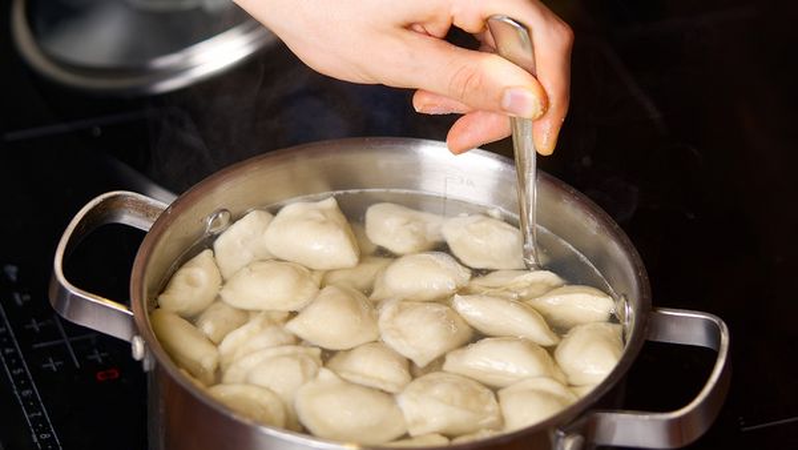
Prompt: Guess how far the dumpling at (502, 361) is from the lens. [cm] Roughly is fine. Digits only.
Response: 79

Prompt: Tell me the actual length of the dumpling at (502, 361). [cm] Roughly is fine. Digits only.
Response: 5

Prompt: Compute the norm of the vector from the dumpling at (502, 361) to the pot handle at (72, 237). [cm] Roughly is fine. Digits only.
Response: 21

